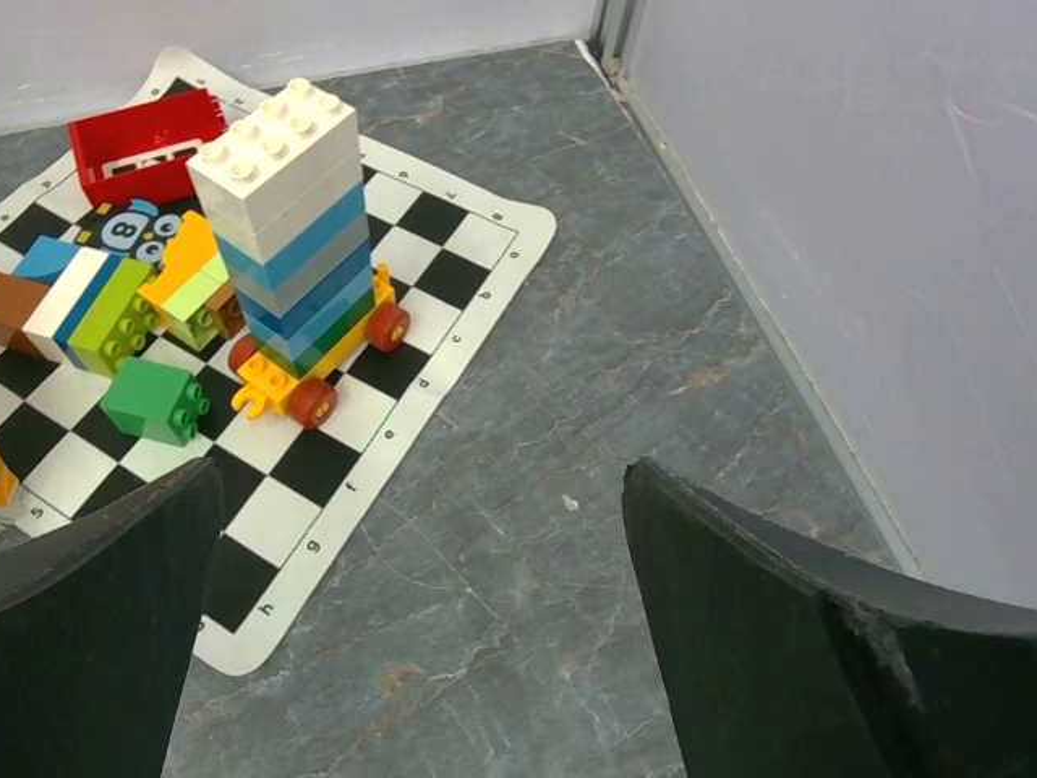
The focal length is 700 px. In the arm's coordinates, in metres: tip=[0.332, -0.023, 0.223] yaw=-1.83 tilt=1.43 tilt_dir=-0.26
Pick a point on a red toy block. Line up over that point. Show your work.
Red toy block: at (133, 145)
Where the gripper would land: (430, 659)
Offset right in the image ≈ -0.208 m
Offset up in the image ≈ 0.339 m
Image right, in the arm's axes = (cos(yaw), sin(yaw)) = (cos(-1.83), sin(-1.83)) = (-0.256, -0.967)
Image up, in the arm's axes = (-sin(yaw), cos(yaw)) = (0.967, -0.256)
Move = offset right × image right + offset up × image up = -0.208 × (-0.256, -0.967) + 0.339 × (0.967, -0.256) = (0.381, 0.114) m
Target = tip + move = (0.332, -0.023) + (0.381, 0.114) = (0.713, 0.091) m
Length of the move = √(0.381² + 0.114²) = 0.398 m
Already lined up (within 0.02 m)? 0.398 ≥ 0.02, so no
